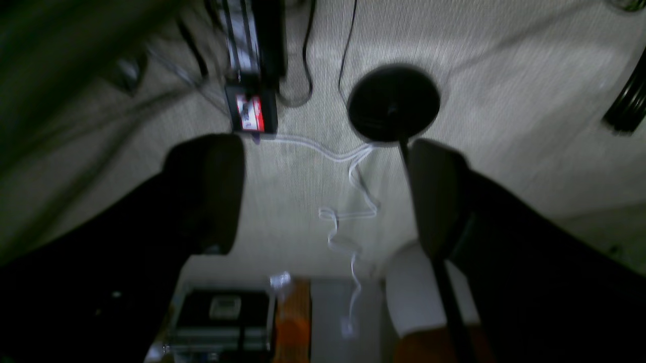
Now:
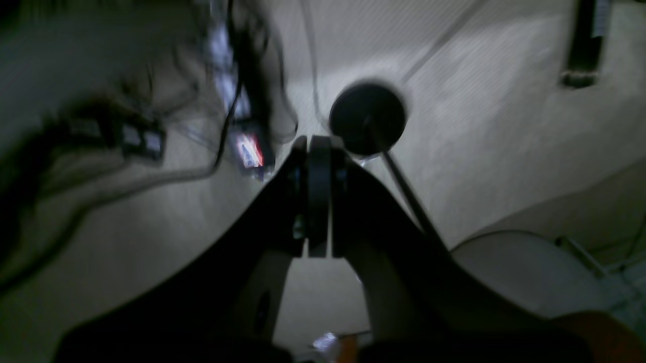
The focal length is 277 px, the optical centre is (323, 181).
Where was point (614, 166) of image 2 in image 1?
[604, 204]
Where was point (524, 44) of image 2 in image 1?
[592, 69]
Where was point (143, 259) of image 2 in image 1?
[107, 191]
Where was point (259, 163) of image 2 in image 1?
[259, 127]
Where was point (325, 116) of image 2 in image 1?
[347, 89]
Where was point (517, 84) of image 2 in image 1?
[562, 110]
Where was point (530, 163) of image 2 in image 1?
[533, 185]
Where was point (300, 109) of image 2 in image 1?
[319, 74]
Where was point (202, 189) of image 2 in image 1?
[184, 137]
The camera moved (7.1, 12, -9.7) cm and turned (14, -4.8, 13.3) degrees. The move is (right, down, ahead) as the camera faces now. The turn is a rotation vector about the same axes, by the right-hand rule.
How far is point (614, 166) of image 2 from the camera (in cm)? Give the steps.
Match in image 1: (604, 204)
Lens distortion: small
Corrected for the turn = (604, 204) rotated by (-14, 4.8, -13.3) degrees = (669, 202)
Shift in x = 669 − 614 = 55 px
Pixels from centre = 669 − 323 = 346 px
Depth = (focal length × move right − pixels from centre × move ahead) / shift = (277 × 7.1 − 346 × (-9.7)) / 55 = (1966.7 − (-3356.2)) / 55 = 5322.9 / 55 = 96.8 cm
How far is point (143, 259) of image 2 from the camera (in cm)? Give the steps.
Match in image 1: (107, 191)
Lens distortion: small
Corrected for the turn = (107, 191) rotated by (-14, 4.8, -13.3) degrees = (146, 305)
Shift in y = 305 − 259 = 46 px
Pixels from centre = 305 − 181 = 124 px
Depth = (focal length × move down − pixels from centre × move ahead) / shift = (277 × 12 − 124 × (-9.7)) / 46 = (3324 − (-1202.8)) / 46 = 4526.8 / 46 = 98.4 cm
